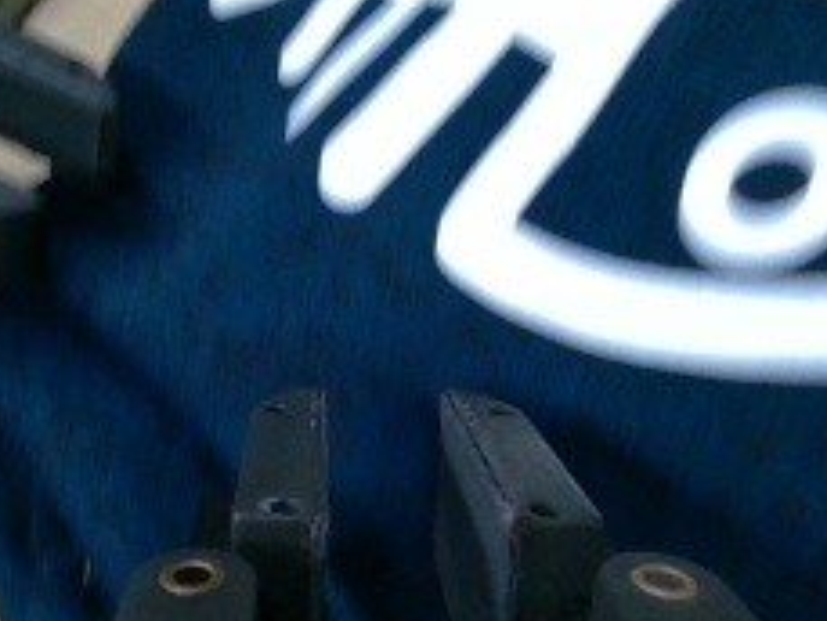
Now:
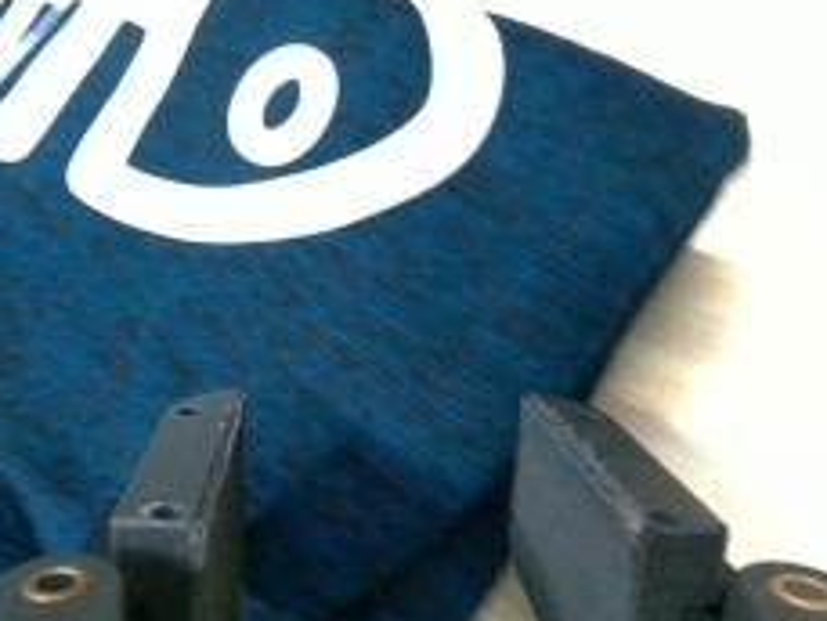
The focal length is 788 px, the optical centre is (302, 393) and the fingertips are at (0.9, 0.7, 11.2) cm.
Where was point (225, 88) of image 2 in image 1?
[680, 138]
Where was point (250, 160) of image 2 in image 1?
[717, 245]
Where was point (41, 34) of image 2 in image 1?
[388, 38]
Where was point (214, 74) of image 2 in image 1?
[662, 116]
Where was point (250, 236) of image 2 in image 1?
[697, 348]
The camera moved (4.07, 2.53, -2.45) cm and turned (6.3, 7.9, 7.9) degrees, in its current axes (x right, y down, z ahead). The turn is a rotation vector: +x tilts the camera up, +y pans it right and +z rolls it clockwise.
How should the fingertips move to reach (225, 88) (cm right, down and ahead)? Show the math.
In image 1: (680, 138)
Lens distortion: small
Without the rotation = (680, 138) rotated by (-6.3, -7.9, -7.9) degrees = (516, 203)
Disparity in x = 516 - 225 = 291 px
Pixels from centre = 516 - 302 = 214 px
Depth = (focal length * move right - pixels from centre * move ahead) / disparity = (788 * 4.07 - 214 * (-2.45)) / 291 = (3207.16 - (-524.3)) / 291 = 3731.46 / 291 = 12.8 cm
Right of the camera = (x - centre x) * depth / focal length = (225 - 302) * 12.8 / 788 = -1.3 cm
Down from the camera = (y - centre y) * depth / focal length = (88 - 393) * 12.8 / 788 = -5.0 cm
From the fingertips = (right, down, depth) - fingertips = (-1.3, -5.0, 12.8) - (0.9, 0.7, 11.2) = (-2.2, -5.7, 1.6) cm
Would the fingertips close on that exact spot? no
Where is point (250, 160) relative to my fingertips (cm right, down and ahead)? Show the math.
In image 1: (717, 245)
Lens distortion: small
Without the rotation = (717, 245) rotated by (-6.3, -7.9, -7.9) degrees = (565, 295)
Disparity in x = 565 - 250 = 315 px
Pixels from centre = 565 - 302 = 263 px
Depth = (focal length * move right - pixels from centre * move ahead) / disparity = (788 * 4.07 - 263 * (-2.45)) / 315 = (3207.16 - (-644.35)) / 315 = 3851.51 / 315 = 12.2 cm
Right of the camera = (x - centre x) * depth / focal length = (250 - 302) * 12.2 / 788 = -0.8 cm
Down from the camera = (y - centre y) * depth / focal length = (160 - 393) * 12.2 / 788 = -3.6 cm
From the fingertips = (right, down, depth) - fingertips = (-0.8, -3.6, 12.2) - (0.9, 0.7, 11.2) = (-1.7, -4.3, 1.0) cm
Would the fingertips close on that exact spot? no
